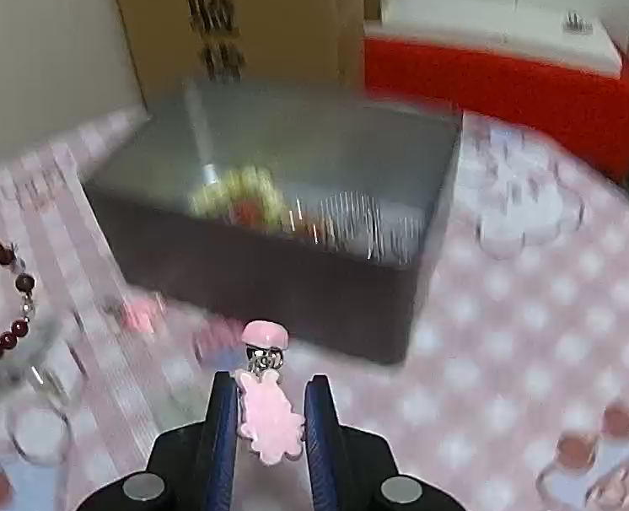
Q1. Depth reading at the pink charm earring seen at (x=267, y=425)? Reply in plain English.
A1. Judging by eye, the pink charm earring seen at (x=267, y=425) is 12.1 cm from the camera.

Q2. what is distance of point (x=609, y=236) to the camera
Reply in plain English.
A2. The camera is separated from point (x=609, y=236) by 24.9 cm.

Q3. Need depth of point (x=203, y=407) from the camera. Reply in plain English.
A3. From the viewpoint of this photo, point (x=203, y=407) is 20.1 cm away.

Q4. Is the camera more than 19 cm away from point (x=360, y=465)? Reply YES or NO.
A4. NO

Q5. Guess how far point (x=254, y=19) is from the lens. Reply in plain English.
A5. The depth at point (x=254, y=19) is 89.4 cm.

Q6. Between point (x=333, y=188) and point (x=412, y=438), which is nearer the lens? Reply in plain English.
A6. For point (x=412, y=438) versus point (x=333, y=188), closer to the camera is point (x=412, y=438).

